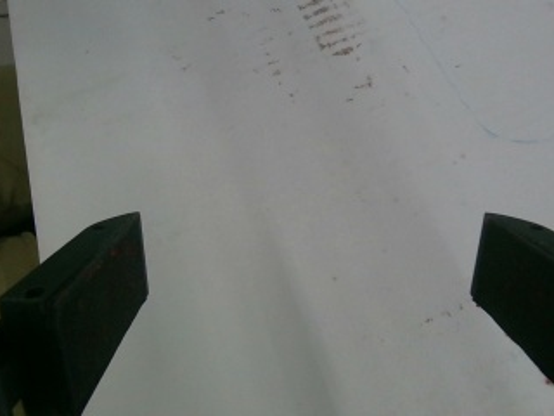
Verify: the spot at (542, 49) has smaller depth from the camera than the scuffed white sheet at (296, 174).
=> no
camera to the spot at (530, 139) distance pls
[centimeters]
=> 25.5
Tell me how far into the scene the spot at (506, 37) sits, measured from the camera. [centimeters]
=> 28.8
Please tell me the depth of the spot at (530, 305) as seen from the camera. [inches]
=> 3.1
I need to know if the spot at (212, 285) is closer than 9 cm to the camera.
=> no
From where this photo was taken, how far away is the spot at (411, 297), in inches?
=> 8.5
